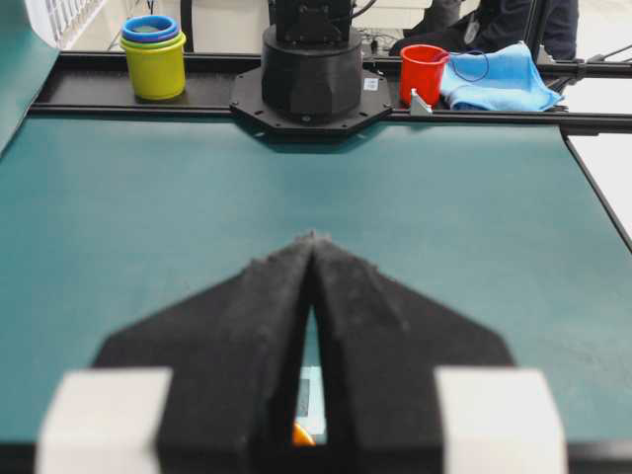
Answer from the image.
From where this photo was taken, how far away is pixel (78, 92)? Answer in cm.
roughly 81.1 cm

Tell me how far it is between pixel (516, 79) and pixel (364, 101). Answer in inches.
roughly 8.6 in

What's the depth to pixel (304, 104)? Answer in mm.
roughly 686 mm

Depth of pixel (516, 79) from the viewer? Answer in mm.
roughly 813 mm

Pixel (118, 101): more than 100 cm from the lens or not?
no

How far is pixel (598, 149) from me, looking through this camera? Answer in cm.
roughly 72.3 cm

